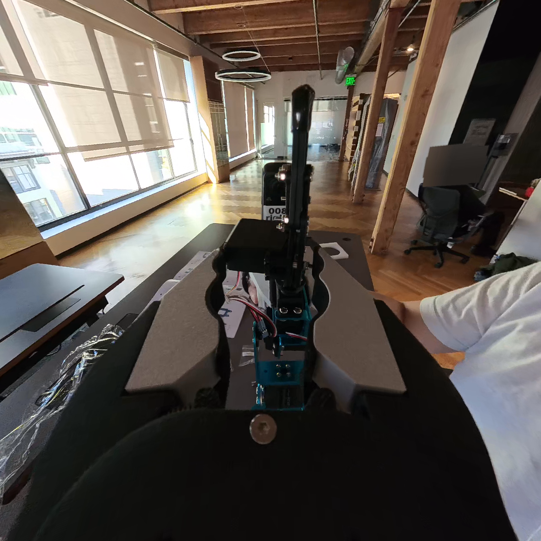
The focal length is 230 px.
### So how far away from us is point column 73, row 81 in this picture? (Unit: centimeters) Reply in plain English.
Relative to the camera, point column 73, row 81 sits at a depth of 318 cm.

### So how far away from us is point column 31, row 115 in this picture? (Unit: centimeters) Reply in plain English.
Relative to the camera, point column 31, row 115 sits at a depth of 280 cm.

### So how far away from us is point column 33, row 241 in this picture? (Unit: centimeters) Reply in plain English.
Relative to the camera, point column 33, row 241 sits at a depth of 239 cm.

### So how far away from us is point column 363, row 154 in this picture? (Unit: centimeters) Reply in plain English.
Relative to the camera, point column 363, row 154 sits at a depth of 442 cm.

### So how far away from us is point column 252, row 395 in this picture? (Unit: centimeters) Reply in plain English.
Relative to the camera, point column 252, row 395 sits at a depth of 44 cm.

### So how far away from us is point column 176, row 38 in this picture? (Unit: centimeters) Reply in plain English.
Relative to the camera, point column 176, row 38 sits at a depth of 460 cm.

